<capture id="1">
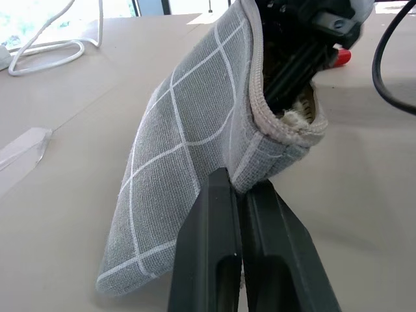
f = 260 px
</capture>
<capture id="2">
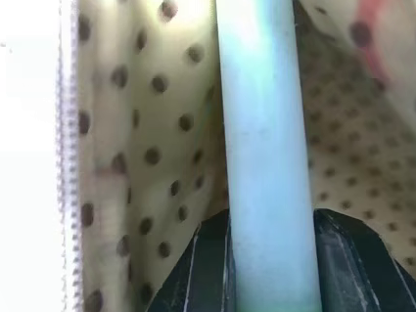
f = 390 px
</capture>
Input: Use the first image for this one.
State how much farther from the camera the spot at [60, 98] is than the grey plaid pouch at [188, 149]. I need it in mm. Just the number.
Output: 187
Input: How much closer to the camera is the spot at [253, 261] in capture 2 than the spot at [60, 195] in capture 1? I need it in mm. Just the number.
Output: 102
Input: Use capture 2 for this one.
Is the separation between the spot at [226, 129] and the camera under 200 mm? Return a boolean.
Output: True
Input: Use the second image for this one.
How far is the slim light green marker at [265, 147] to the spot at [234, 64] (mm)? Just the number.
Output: 17
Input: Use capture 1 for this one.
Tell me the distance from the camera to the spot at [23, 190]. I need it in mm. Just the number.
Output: 183
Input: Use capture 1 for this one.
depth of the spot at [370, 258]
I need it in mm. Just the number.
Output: 111
